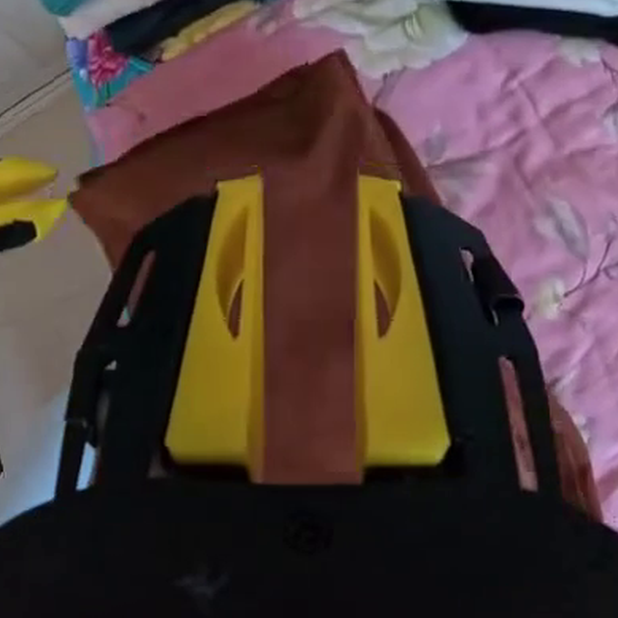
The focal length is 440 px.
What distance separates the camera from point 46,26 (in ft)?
3.433

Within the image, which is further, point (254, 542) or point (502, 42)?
point (502, 42)

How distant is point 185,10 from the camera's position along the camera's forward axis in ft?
1.446

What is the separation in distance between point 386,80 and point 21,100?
1.585 metres

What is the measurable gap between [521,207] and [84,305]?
1.270 meters

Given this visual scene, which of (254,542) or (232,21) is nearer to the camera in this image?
(254,542)

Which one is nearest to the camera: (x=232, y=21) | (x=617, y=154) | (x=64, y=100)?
(x=617, y=154)

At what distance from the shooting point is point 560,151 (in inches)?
14.10

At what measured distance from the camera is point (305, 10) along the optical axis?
1.349 ft

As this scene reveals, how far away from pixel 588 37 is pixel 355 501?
49.0cm

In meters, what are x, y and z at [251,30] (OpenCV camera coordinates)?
(-0.066, -0.305, 0.425)

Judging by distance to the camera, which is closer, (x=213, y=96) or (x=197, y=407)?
(x=197, y=407)

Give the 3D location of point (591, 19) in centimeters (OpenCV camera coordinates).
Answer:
(28.9, -26.7, 32.3)

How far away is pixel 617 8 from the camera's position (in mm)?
308

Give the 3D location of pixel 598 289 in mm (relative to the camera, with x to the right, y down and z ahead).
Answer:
(254, -3, 349)

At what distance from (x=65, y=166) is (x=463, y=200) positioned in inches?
54.66

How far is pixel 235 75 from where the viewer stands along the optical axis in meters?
0.429

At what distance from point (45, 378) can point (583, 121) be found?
5.054ft

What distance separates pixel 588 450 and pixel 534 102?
32.9cm

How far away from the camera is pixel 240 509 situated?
5.6 centimetres

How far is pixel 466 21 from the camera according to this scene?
1.220 feet

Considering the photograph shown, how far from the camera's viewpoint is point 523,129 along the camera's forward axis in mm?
368

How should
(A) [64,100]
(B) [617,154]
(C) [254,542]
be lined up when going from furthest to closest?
1. (A) [64,100]
2. (B) [617,154]
3. (C) [254,542]
